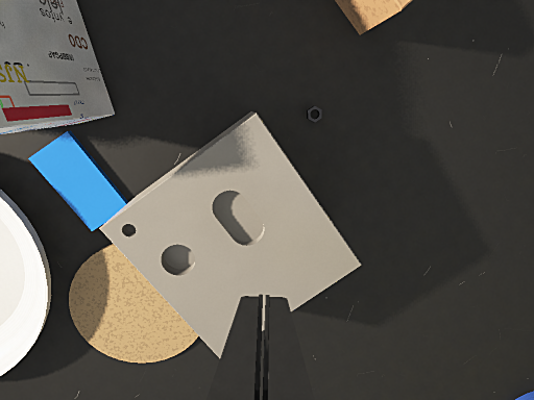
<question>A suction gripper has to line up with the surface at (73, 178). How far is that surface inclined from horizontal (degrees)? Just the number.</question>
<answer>0</answer>
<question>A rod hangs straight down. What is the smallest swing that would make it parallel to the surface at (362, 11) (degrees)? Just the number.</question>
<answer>0</answer>
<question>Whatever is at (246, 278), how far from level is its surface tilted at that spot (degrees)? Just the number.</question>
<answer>0</answer>
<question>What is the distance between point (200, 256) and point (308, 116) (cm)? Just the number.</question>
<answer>12</answer>
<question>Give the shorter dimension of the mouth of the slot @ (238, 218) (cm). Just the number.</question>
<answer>2</answer>
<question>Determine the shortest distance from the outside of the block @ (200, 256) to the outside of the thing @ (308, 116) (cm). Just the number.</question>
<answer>3</answer>
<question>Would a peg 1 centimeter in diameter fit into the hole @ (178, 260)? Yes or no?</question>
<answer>yes</answer>
